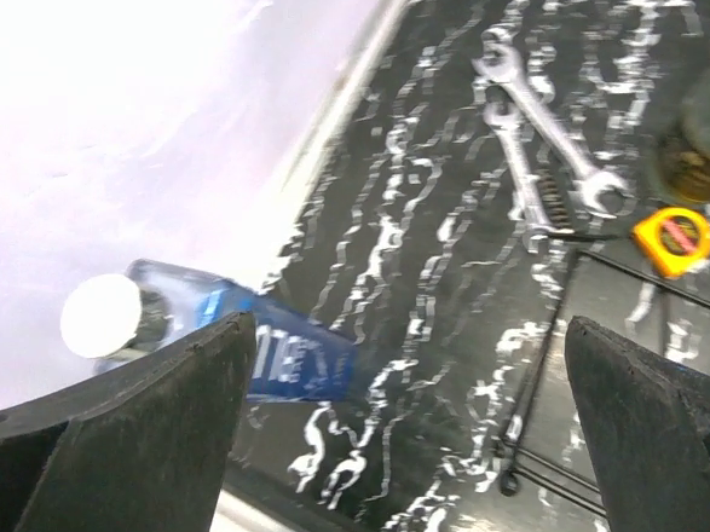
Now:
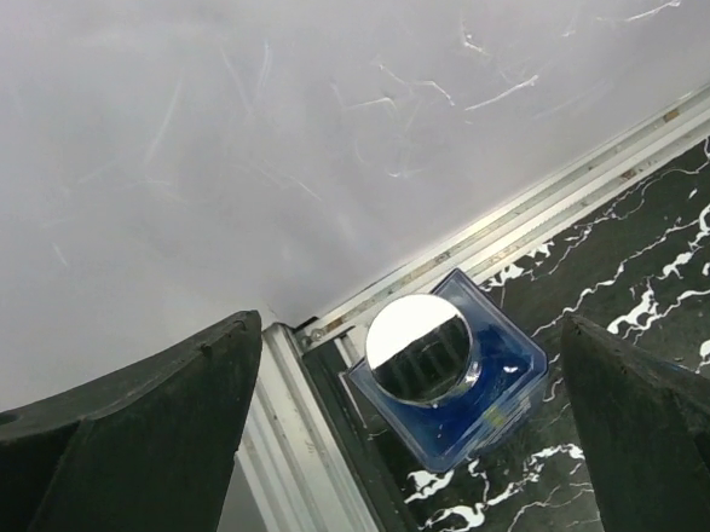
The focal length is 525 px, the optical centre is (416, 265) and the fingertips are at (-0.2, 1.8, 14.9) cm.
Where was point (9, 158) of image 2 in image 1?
out of view
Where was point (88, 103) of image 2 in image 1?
out of view
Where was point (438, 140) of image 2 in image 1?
[140, 191]
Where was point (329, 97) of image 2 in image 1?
out of view
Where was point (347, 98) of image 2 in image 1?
[17, 193]
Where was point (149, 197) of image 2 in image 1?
out of view
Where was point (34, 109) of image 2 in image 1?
out of view
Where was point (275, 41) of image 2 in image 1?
out of view
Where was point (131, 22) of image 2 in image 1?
out of view
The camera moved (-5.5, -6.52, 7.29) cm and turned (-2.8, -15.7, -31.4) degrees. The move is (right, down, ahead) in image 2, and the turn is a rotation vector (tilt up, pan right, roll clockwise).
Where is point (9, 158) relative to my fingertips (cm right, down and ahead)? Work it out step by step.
In image 1: out of view, so can't triangulate
Depth ≈ 22.2 cm
Right of the camera ≈ -17.5 cm
Down from the camera ≈ -4.6 cm
From the fingertips = (right, down, depth) - fingertips = (-17.5, -4.6, 22.2) - (-0.2, 1.8, 14.9) = (-17.3, -6.4, 7.3) cm
Would closing now pinch that exact spot? no
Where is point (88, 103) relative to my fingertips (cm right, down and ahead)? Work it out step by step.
In image 1: out of view, so can't triangulate
Depth ≈ 21.9 cm
Right of the camera ≈ -13.9 cm
Down from the camera ≈ -6.8 cm
From the fingertips = (right, down, depth) - fingertips = (-13.9, -6.8, 21.9) - (-0.2, 1.8, 14.9) = (-13.7, -8.6, 7.0) cm
Would closing now pinch that exact spot? no
